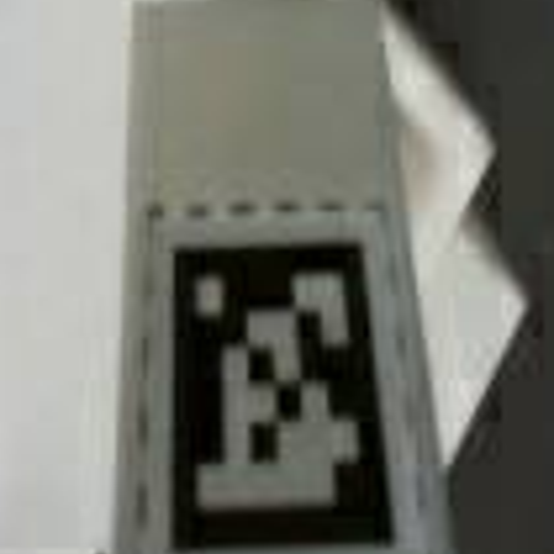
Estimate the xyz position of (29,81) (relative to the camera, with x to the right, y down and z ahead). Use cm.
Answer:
(-5.7, -2.5, 18.8)

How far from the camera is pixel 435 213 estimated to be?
180 millimetres

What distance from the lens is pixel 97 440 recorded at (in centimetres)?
21.3

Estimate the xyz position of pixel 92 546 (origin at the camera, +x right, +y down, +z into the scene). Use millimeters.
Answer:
(-49, 40, 220)

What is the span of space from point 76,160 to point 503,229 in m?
0.109

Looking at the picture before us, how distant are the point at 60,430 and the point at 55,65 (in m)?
0.054

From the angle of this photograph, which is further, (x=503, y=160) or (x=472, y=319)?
(x=503, y=160)

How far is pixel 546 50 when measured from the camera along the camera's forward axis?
0.687 feet

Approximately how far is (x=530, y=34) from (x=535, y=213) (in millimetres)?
27

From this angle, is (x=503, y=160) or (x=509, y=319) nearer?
(x=509, y=319)

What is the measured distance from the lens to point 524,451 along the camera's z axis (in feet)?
0.775

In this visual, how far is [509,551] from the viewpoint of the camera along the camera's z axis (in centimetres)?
24.4

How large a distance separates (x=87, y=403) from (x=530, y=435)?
12.0 cm

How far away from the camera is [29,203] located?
0.639ft

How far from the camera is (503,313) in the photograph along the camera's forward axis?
0.620ft

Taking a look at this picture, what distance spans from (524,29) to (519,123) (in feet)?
0.045

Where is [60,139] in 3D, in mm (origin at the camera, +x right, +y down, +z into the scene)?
(-51, -18, 192)

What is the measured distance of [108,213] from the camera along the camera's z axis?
19.9cm

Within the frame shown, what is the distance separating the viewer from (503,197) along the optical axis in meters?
0.217
